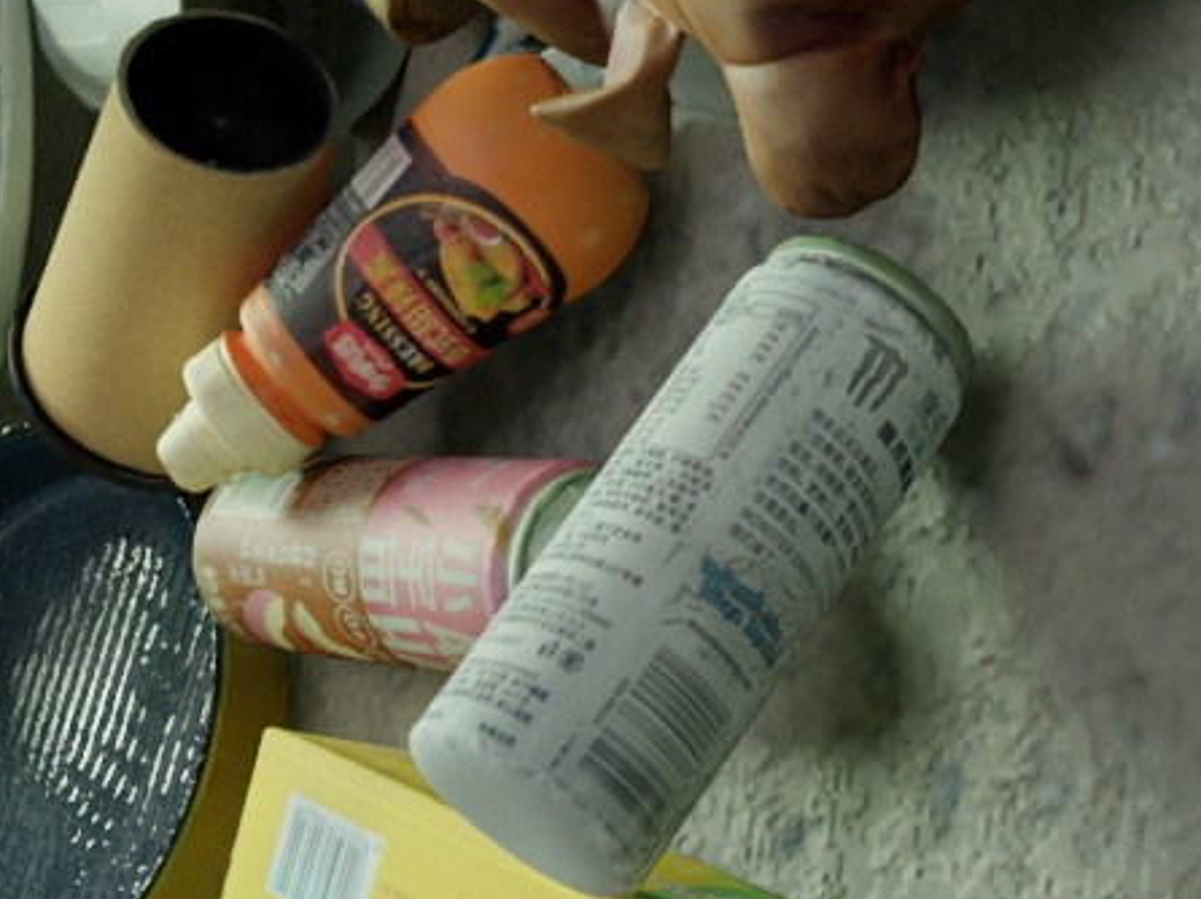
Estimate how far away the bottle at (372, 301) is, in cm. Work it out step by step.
Edges: (168, 477), (580, 143)
Actual size parallel to the image plane ≈ 14.2 cm
Apparent size = sqrt((580 - 168)^2 + (477 - 143)^2) = 530 px
Focal length ≈ 2470 px
Depth = focal length * actual size / apparent size = 2470 * 14.2 / 530 = 66.2 cm
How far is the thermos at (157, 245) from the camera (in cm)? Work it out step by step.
Edges: (261, 19), (93, 467)
Actual size parallel to the image plane ≈ 13.8 cm
Apparent size = sqrt((261 - 93)^2 + (467 - 19)^2) = 478 px
Depth = focal length * actual size / apparent size = 2470 * 13.8 / 478 = 71.3 cm
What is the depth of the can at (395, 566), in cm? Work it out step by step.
Edges: (193, 535), (553, 535)
Actual size parallel to the image plane ≈ 9.7 cm
Apparent size = 553 - 193 = 360 px
Depth = focal length * actual size / apparent size = 2470 * 9.7 / 360 = 66.6 cm
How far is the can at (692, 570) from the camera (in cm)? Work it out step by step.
Edges: (912, 275), (500, 849)
Actual size parallel to the image plane ≈ 15.3 cm
Apparent size = sqrt((912 - 500)^2 + (849 - 275)^2) = 707 px
Depth = focal length * actual size / apparent size = 2470 * 15.3 / 707 = 53.5 cm
